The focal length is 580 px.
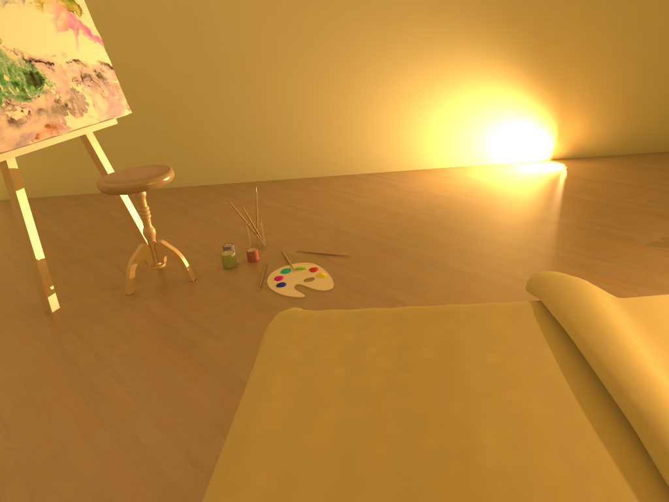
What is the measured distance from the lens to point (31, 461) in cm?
177

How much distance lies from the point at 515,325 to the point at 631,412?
1.37 ft

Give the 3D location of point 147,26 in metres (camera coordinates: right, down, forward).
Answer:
(-1.30, -1.56, 4.04)

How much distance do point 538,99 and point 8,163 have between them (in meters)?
3.26

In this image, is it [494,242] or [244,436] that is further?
[494,242]

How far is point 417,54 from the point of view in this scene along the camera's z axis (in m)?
3.95

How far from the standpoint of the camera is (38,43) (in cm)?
276

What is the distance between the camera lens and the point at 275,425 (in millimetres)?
1165

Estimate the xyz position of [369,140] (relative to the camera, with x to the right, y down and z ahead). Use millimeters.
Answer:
(255, -802, 4222)

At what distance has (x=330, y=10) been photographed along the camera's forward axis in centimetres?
389

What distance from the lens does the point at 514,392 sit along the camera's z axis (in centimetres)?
118

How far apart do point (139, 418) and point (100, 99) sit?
186cm

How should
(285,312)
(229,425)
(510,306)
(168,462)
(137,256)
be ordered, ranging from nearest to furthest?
1. (510,306)
2. (285,312)
3. (168,462)
4. (229,425)
5. (137,256)

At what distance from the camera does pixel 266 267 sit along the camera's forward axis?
9.60 ft

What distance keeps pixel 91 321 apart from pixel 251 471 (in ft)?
5.88

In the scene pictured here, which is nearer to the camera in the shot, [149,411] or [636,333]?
[636,333]

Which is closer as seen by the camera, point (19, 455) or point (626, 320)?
point (626, 320)

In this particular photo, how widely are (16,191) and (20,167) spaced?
88.1 inches

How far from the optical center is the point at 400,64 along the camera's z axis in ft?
13.1

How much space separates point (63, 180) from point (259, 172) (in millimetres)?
1581

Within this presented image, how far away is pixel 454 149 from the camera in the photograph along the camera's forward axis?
13.7 feet

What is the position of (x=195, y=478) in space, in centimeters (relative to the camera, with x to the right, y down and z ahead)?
(-39, 64, 164)

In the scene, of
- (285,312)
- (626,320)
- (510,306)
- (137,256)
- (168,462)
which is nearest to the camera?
(626,320)
